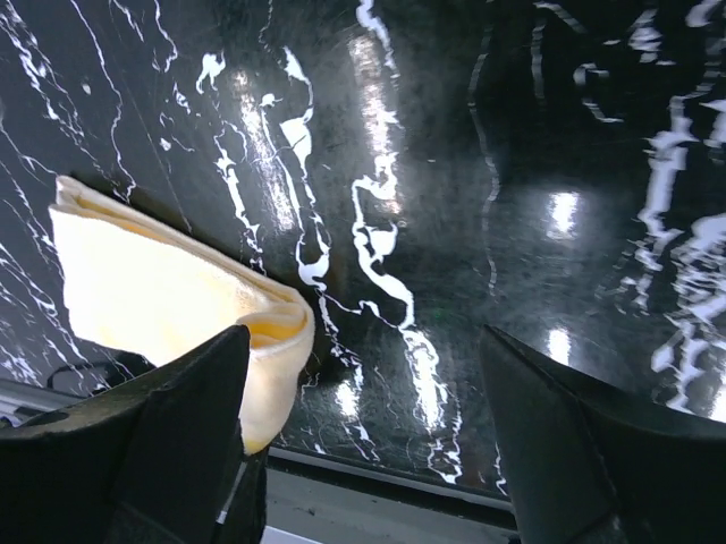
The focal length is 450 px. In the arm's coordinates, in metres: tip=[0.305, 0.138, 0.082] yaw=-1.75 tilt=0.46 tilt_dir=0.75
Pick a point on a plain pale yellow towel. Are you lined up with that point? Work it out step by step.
Plain pale yellow towel: pixel (148, 291)
Where the gripper would land: (422, 234)
Gap right in the picture: about -0.180 m
Gap up in the picture: about -0.073 m
Picture right, in the arm's axes = (cos(yaw), sin(yaw)) = (cos(-1.75), sin(-1.75)) = (-0.178, -0.984)
Picture up, in the arm's axes = (-sin(yaw), cos(yaw)) = (0.984, -0.178)
Move = gap right * picture right + gap up * picture up = -0.180 * (-0.178, -0.984) + (-0.073) * (0.984, -0.178) = (-0.040, 0.190) m
Goal = tip + move = (0.305, 0.138) + (-0.040, 0.190) = (0.265, 0.328) m
Length of the move = sqrt((-0.040)^2 + 0.190^2) = 0.194 m
Lined up (within 0.02 m)? 0.194 >= 0.02, so no
